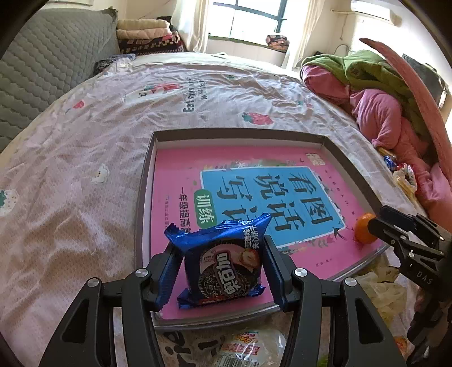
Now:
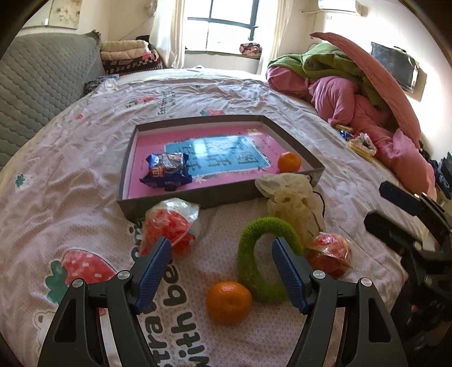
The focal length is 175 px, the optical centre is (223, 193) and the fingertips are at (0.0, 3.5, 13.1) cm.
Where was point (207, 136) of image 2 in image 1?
[259, 162]
